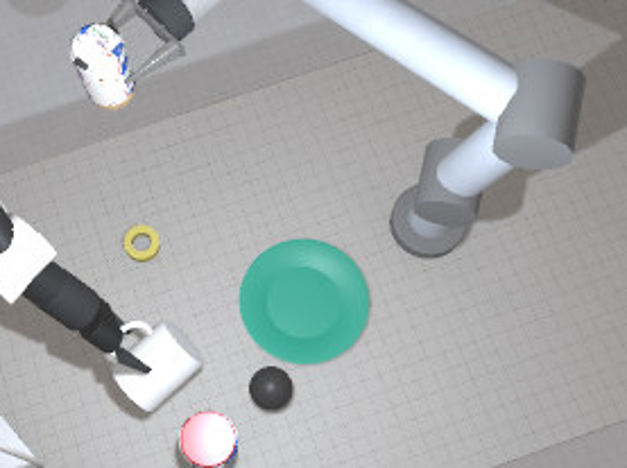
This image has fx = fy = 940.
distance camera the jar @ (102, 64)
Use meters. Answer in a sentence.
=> That's 1.19 metres.
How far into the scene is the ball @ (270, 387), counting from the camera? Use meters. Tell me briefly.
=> Estimated at 1.38 metres.
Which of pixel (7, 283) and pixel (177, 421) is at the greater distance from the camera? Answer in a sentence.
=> Pixel (177, 421) is more distant.
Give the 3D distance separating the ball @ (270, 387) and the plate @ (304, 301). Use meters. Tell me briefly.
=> 0.17 metres
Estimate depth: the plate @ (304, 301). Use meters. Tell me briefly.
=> 1.49 metres from the camera.
